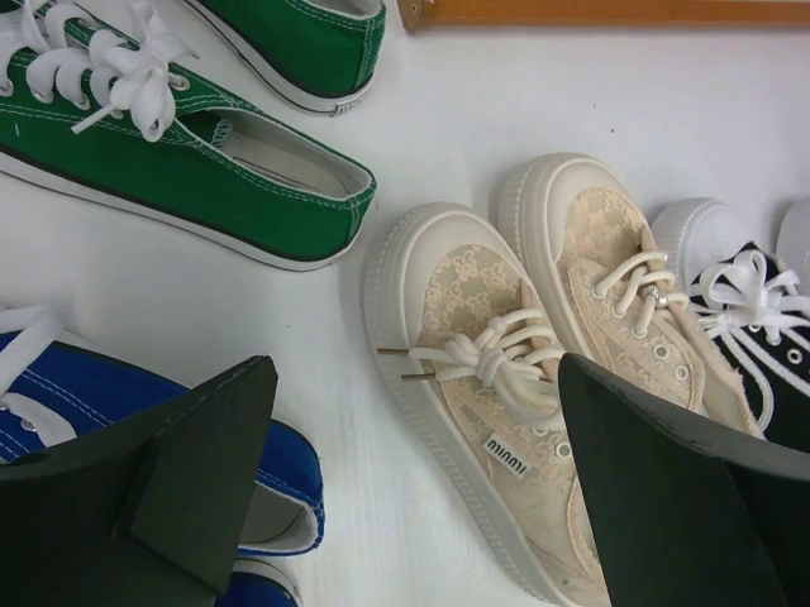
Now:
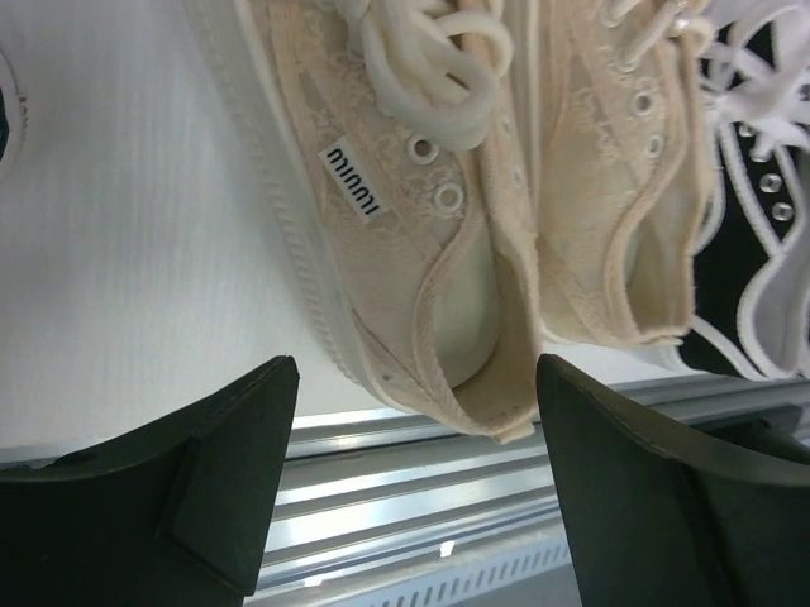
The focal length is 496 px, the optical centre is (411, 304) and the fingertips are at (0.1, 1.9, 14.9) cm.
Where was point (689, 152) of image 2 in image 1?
[707, 368]
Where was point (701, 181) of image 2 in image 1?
[727, 381]
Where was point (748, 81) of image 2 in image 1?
[730, 304]
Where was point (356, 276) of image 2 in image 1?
[524, 514]
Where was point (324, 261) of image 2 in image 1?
[498, 508]
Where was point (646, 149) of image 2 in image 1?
[677, 376]
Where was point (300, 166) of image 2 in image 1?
[471, 454]
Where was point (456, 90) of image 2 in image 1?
[549, 399]
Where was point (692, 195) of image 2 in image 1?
[730, 390]
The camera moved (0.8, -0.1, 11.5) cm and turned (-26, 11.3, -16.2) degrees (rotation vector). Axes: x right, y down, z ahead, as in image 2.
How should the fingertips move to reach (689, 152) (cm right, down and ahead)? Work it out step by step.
Same point in image 1: (707, 368)
Lens distortion: small
With the camera's turn undone = (707, 368) rotated by (26, -11.3, 16.2) degrees = (593, 207)
Parallax in x = 593 − 689 = -96 px
Pixels from centre = 593 − 411 = 182 px
Depth = (focal length × move right − pixels from centre × move ahead) ÷ parallax = (496 × 0.8 − 182 × 11.5) ÷ (-96) = (396.8 − 2093) ÷ (-96) = -1696.2 ÷ (-96) = 17.7 cm
Right of the camera ≈ 10.1 cm
Down from the camera ≈ -5.5 cm
Offset = (right, down, depth) − fingertips = (10.1, -5.5, 17.7) − (0.1, 1.9, 14.9) = (10.0, -7.4, 2.8) cm
Between the fingers? no
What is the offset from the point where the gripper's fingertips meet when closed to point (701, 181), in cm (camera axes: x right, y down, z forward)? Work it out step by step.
Same point in image 1: (727, 381)
Lens distortion: small
With the camera's turn undone = (727, 381) rotated by (26, -11.3, 16.2) degrees = (603, 223)
Parallax in x = 603 − 701 = -98 px
Pixels from centre = 603 − 411 = 192 px
Depth = (focal length × move right − pixels from centre × move ahead) ÷ parallax = (496 × 0.8 − 192 × 11.5) ÷ (-98) = (396.8 − 2208) ÷ (-98) = -1811.2 ÷ (-98) = 18.5 cm
Right of the camera ≈ 11.0 cm
Down from the camera ≈ -4.6 cm
Offset = (right, down, depth) − fingertips = (11.0, -4.6, 18.5) − (0.1, 1.9, 14.9) = (10.9, -6.5, 3.6) cm
Between the fingers? no
